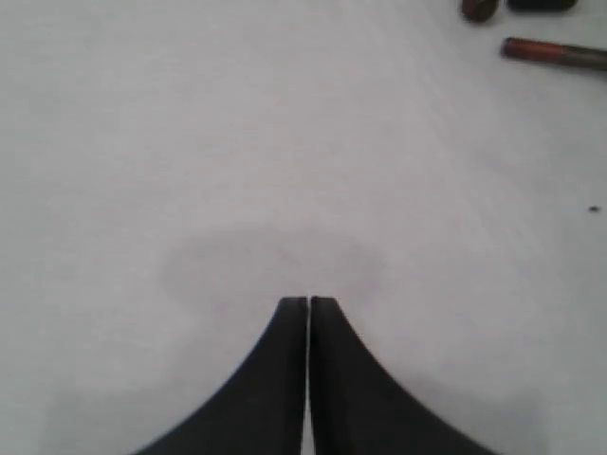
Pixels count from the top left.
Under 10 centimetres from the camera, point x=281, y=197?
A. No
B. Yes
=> A.
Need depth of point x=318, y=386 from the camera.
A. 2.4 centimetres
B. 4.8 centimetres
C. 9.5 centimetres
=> C.
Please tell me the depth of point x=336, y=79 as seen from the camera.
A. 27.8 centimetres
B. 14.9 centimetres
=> A.
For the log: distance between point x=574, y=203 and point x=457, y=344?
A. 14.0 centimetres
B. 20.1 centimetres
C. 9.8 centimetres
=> C.
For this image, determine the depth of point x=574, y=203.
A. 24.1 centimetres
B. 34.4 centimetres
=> A.
